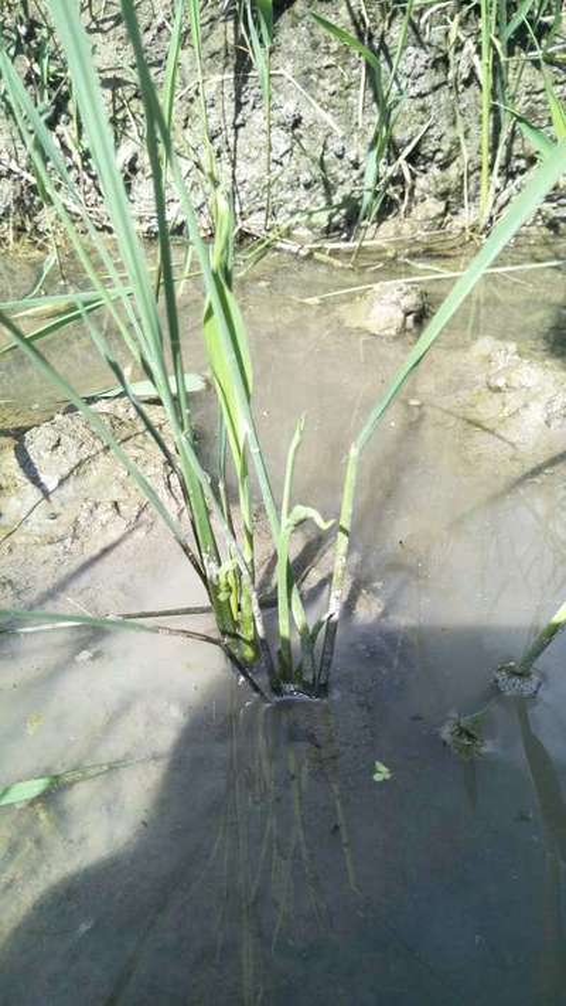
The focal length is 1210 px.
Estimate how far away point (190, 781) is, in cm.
64.7
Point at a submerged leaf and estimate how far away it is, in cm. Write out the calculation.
Position in the image: (152, 389)
Endpoints: (94, 396), (205, 382)
Size in the image = sqrt((205 - 94)**2 + (396 - 382)**2) = 112 px
Real size ~ 8.1 cm
Distance = focal length * real size / size in the image = 1210 * 8.1 / 112 = 87.5 cm
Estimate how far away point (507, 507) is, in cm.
80.0
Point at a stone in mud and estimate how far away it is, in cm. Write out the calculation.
Position in the image: (388, 310)
Endpoints: (344, 319), (425, 302)
Size in the image = sqrt((425 - 344)**2 + (319 - 302)**2) = 83 px
Real size ~ 6.8 cm
Distance = focal length * real size / size in the image = 1210 * 6.8 / 83 = 99.1 cm
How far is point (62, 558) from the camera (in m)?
0.751
